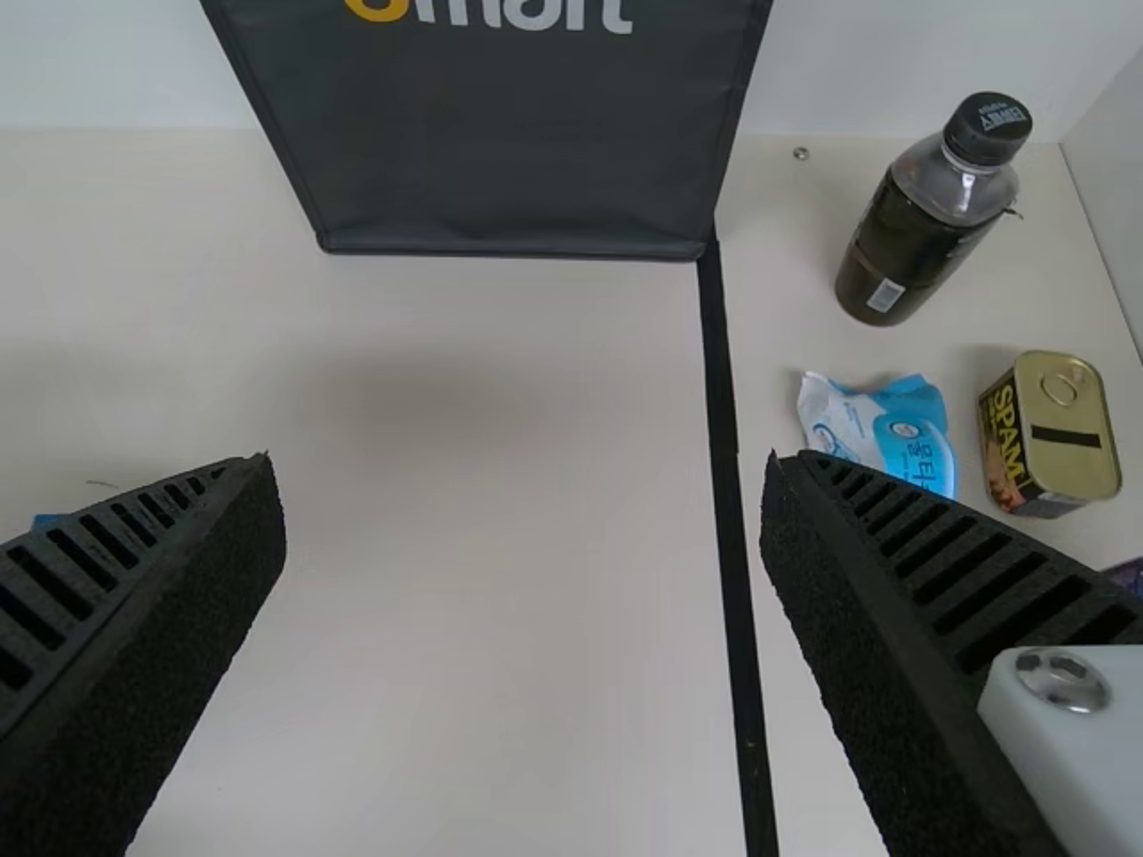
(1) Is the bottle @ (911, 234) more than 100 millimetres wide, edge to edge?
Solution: no
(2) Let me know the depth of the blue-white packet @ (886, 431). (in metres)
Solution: Somewhere near 0.429 metres.
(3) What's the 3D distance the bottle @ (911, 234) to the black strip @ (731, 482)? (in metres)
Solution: About 0.196 metres apart.
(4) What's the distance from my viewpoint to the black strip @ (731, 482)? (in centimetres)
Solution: Looks like 47.0 centimetres.
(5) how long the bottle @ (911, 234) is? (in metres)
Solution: Estimated 0.170 metres.
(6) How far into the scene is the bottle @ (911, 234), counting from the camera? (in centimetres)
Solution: That's 44.3 centimetres.
